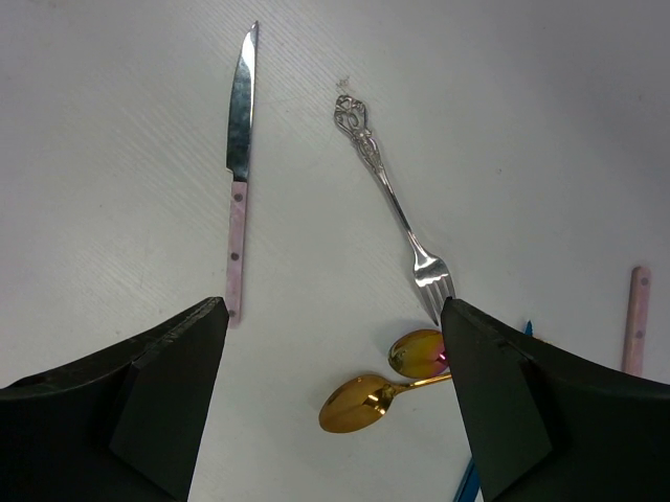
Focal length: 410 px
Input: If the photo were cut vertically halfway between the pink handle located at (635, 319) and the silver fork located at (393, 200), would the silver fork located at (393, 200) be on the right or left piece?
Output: left
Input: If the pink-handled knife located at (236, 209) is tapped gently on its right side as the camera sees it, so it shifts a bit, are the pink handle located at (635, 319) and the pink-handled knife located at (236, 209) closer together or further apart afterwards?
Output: further apart
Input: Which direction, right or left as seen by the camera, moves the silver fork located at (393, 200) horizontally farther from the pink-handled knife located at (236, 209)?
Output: right
